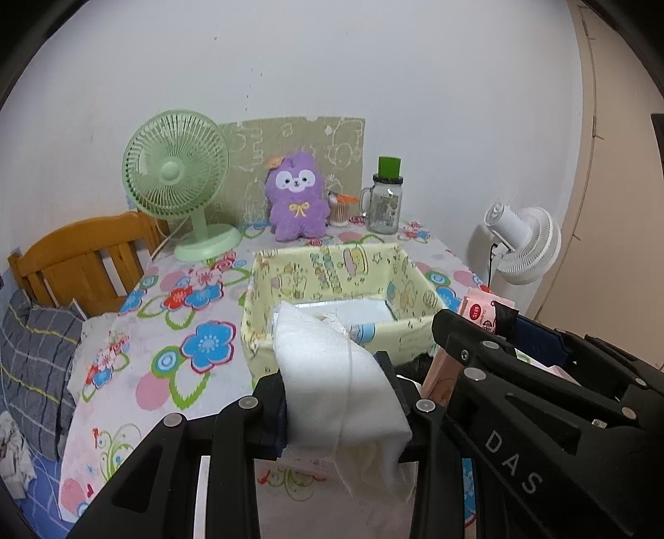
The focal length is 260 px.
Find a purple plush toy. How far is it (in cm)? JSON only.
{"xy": [294, 188], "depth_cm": 53.9}
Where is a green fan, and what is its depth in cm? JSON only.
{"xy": [176, 159], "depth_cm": 33.6}
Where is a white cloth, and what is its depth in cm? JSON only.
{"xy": [344, 409], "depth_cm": 7.5}
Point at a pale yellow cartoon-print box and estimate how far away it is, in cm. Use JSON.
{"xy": [377, 270], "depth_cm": 35.8}
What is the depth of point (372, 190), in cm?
56.8
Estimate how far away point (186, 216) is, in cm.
43.4
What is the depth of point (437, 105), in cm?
55.2
